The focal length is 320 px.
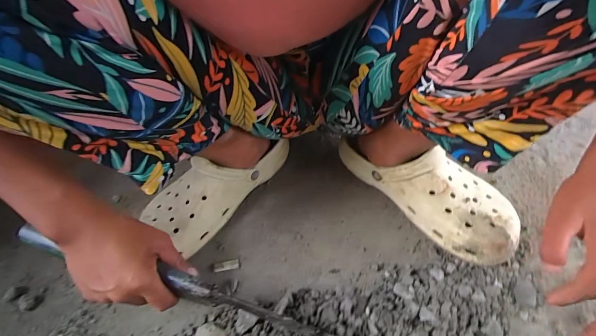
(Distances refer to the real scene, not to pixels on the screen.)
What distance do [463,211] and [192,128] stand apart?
0.306 meters

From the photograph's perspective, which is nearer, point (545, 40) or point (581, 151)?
point (545, 40)

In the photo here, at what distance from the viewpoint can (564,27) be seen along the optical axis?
0.155 metres

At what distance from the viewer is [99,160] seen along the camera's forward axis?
10.49 inches

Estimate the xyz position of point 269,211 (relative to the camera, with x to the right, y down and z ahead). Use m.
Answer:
(-0.041, 0.062, 0.461)

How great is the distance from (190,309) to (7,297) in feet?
0.776

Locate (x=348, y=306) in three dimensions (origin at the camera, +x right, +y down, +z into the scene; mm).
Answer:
(52, 144, 337)

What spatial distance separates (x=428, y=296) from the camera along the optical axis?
35.0 cm

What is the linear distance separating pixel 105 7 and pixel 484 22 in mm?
212

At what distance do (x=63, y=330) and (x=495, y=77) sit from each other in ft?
1.629

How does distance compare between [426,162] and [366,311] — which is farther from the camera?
[426,162]

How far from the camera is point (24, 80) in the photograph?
176 mm

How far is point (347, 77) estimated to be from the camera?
306 millimetres

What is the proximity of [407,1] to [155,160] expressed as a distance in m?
0.249

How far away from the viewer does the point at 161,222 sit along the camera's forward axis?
1.386 ft

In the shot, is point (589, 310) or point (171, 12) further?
point (589, 310)

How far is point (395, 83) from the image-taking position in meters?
0.275

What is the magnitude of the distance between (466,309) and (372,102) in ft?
0.766

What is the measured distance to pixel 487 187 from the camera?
0.399m

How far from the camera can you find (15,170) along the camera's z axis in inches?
12.06

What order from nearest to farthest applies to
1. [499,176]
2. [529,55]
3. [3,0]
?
[3,0] < [529,55] < [499,176]

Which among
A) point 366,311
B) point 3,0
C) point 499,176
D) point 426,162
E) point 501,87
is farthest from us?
point 499,176

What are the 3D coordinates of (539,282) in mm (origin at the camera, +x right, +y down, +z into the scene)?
(266, 126, 353)
